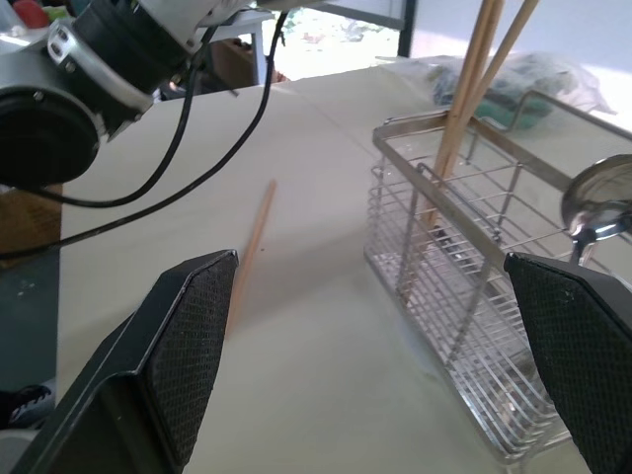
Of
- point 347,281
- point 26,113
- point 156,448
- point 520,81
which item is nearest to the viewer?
point 156,448

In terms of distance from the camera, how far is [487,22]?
0.25 m

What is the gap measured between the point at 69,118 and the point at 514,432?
1.081 feet

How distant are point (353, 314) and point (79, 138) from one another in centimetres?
23.6

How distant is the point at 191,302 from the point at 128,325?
0.037ft

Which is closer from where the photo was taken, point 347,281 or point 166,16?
point 166,16

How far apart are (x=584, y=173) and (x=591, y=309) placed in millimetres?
185

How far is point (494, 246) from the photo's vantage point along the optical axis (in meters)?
0.20

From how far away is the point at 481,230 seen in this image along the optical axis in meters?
0.21

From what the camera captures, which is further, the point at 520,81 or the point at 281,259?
the point at 520,81

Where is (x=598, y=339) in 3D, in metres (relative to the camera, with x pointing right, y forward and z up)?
(0.049, 0.066, -0.018)

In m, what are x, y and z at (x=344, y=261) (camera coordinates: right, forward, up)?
(0.032, 0.381, -0.024)

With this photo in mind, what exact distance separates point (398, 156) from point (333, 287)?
5.43 inches

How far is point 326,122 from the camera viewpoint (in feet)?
2.04

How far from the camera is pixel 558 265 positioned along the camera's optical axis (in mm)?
83

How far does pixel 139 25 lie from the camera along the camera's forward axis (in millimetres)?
222

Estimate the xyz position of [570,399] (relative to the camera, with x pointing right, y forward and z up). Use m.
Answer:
(0.050, 0.074, -0.031)

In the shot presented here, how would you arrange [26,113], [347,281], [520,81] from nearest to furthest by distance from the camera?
[26,113] < [347,281] < [520,81]

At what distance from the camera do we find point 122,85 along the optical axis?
235mm

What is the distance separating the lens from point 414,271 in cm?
32.1

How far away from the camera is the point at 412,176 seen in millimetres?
261

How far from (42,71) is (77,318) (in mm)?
211
